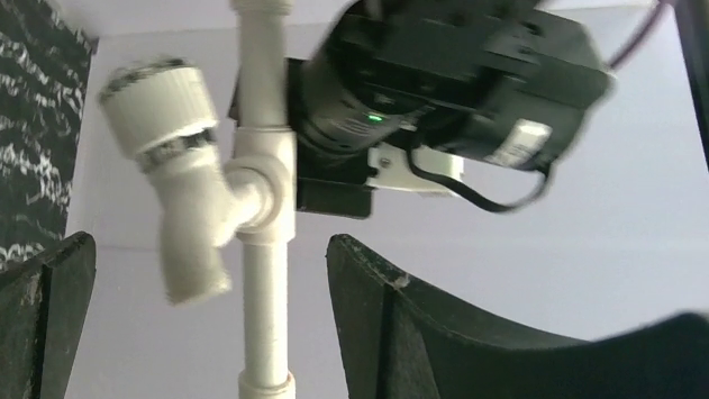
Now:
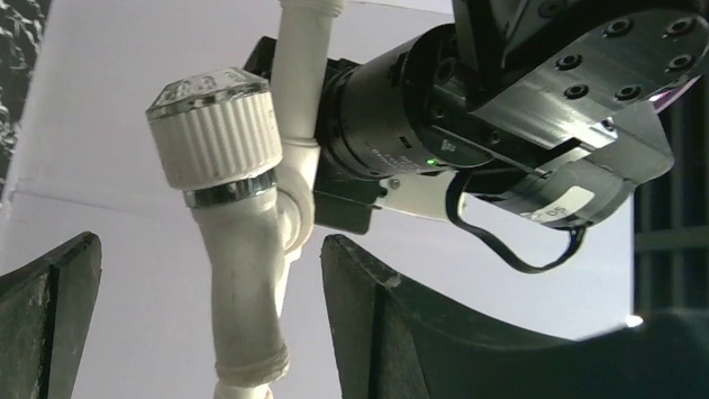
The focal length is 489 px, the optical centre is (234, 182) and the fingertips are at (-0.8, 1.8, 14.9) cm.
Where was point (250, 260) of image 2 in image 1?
[188, 203]
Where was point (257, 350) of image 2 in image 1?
[192, 269]
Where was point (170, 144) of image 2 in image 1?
[114, 119]
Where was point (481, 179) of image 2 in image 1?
[437, 132]
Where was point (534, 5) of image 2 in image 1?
out of view
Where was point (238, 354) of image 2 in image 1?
[179, 276]
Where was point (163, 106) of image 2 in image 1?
[105, 88]
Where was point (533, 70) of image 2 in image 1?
[410, 7]
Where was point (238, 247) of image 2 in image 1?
[180, 195]
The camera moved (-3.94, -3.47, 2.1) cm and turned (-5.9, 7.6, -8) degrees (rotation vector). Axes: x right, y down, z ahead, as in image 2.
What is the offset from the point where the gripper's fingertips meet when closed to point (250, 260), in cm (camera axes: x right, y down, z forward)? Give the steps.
Same point in image 1: (188, 203)
Lens distortion: small
Without the rotation = (188, 203) rotated by (5.9, -7.6, 8) degrees = (122, 141)
Shift in x = 122 - 250 = -128 px
Pixels from centre = 122 - 234 = -112 px
Depth = (focal length * move right - pixels from centre * move ahead) / shift = (489 * (-3.94) - (-112) * 2.1) / (-128) = (-1926.66 - (-235.2)) / (-128) = -1691.46 / (-128) = 13.2 cm
Right of the camera = (x - centre x) * depth / focal length = (250 - 234) * 13.2 / 489 = 0.4 cm
Down from the camera = (y - centre y) * depth / focal length = (260 - 182) * 13.2 / 489 = 2.1 cm
Offset = (right, down, depth) - fingertips = (0.4, 2.1, 13.2) - (-0.8, 1.8, 14.9) = (1.2, 0.3, -1.7) cm
Would the fingertips close on that exact spot? maybe
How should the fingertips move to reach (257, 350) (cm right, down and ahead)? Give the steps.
Same point in image 1: (192, 269)
Lens distortion: small
Without the rotation = (192, 269) rotated by (5.9, -7.6, 8) degrees = (118, 208)
Shift in y = 208 - 350 = -142 px
Pixels from centre = 208 - 182 = 26 px
Depth = (focal length * move down - pixels from centre * move ahead) / shift = (489 * (-3.47) - 26 * 2.1) / (-142) = (-1696.83 - 54.6) / (-142) = -1751.43 / (-142) = 12.3 cm
Right of the camera = (x - centre x) * depth / focal length = (257 - 234) * 12.3 / 489 = 0.6 cm
Down from the camera = (y - centre y) * depth / focal length = (350 - 182) * 12.3 / 489 = 4.2 cm
Offset = (right, down, depth) - fingertips = (0.6, 4.2, 12.3) - (-0.8, 1.8, 14.9) = (1.4, 2.4, -2.6) cm
Would the fingertips close on that exact spot? maybe
